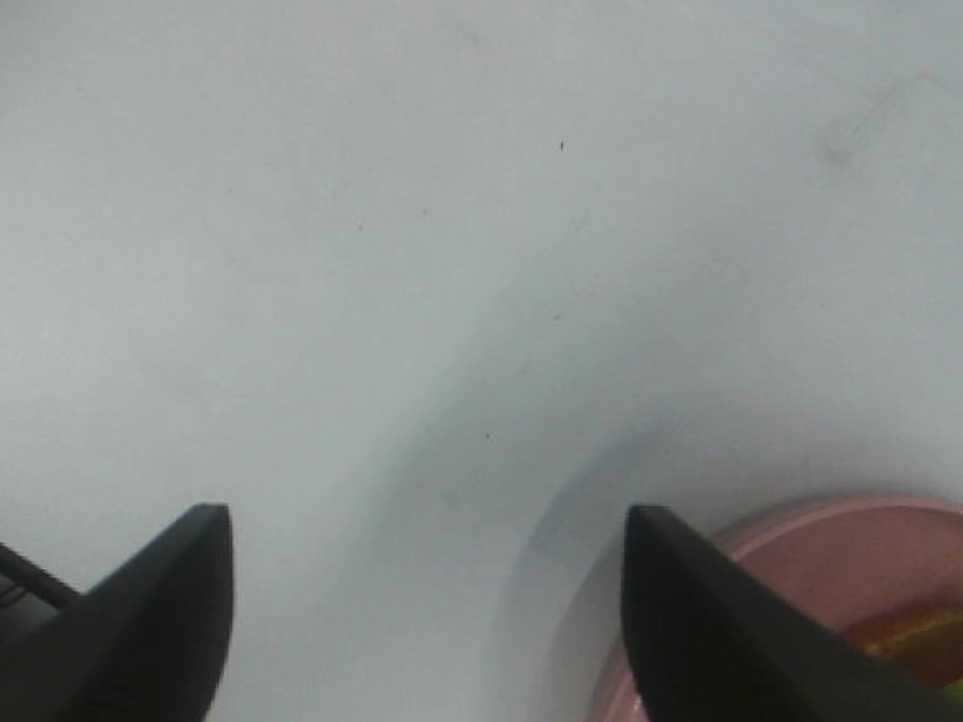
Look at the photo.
Operator: Compute the displacement from the fingertips to the burger at (917,633) in the end-effector frame. Reply in plain English.
Robot: 16.8 cm right, 12.1 cm down and 12.7 cm forward in the hand's frame.
Operator: fingertips—the flat pink plate at (806,561) distance? Reply in plain English.
Robot: About 22.7 cm from the flat pink plate at (806,561).
